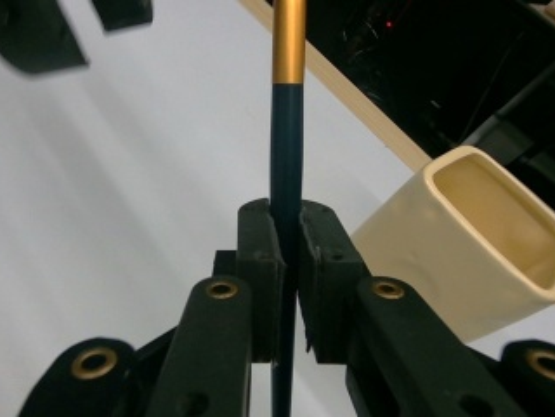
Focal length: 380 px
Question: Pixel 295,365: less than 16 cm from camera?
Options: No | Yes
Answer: No

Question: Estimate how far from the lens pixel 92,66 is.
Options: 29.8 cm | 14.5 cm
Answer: 29.8 cm

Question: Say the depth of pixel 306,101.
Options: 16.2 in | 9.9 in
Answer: 16.2 in

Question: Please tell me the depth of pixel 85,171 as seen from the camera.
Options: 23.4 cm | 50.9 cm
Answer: 23.4 cm

